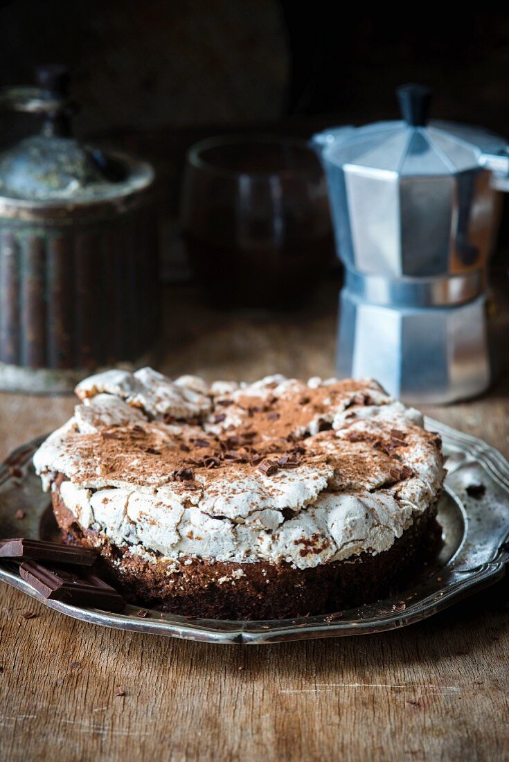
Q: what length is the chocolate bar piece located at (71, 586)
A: 2.1in.
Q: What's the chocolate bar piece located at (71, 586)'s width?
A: 0.7in.
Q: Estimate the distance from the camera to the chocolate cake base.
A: 25.5in.
